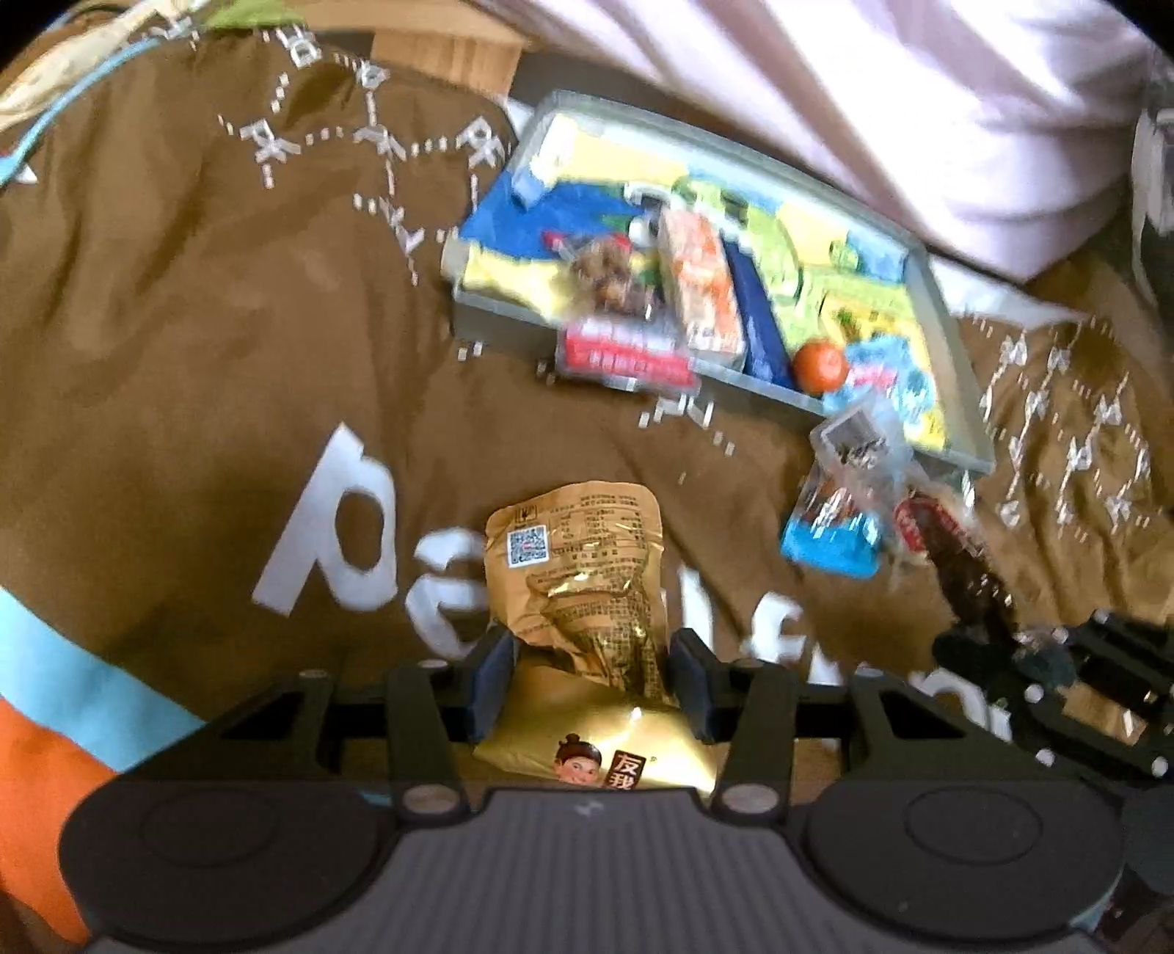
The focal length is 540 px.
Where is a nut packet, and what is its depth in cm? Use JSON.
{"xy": [572, 558], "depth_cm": 16.2}
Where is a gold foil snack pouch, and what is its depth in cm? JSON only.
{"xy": [564, 726], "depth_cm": 12.7}
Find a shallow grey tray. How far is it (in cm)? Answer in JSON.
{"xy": [507, 326], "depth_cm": 24.9}
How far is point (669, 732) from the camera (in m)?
0.127
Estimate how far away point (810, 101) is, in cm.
31.2
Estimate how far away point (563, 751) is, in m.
0.125
